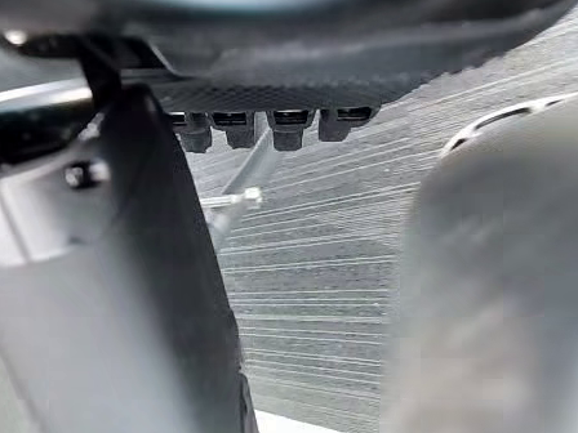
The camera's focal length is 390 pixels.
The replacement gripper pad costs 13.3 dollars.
what depth is the spot at column 97, row 401 at
Report lengths in mm.
=> 56 millimetres
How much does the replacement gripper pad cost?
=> The replacement gripper pad costs 13.3 dollars.
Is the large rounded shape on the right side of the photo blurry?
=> Yes, it is.
Depth to the grey floor seen at column 359, row 291, please. Report lengths in mm.
=> 761 millimetres
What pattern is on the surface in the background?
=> Thin, pale lines
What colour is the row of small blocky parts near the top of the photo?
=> Dark grey or black
What's the z-distance of the spot at column 572, row 35 from the camera? Report lengths in mm.
=> 525 millimetres
